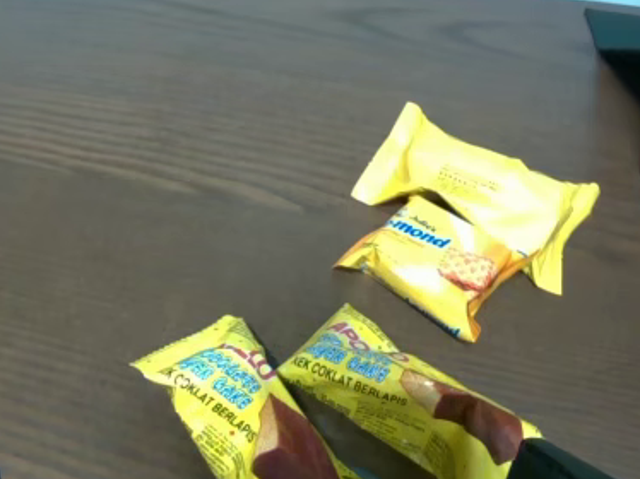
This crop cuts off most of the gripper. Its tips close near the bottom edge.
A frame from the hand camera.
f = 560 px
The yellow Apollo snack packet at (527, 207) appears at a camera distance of 27.9 centimeters.
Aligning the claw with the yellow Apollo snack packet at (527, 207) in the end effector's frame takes 14.1 centimeters to the right and 2.3 centimeters down.
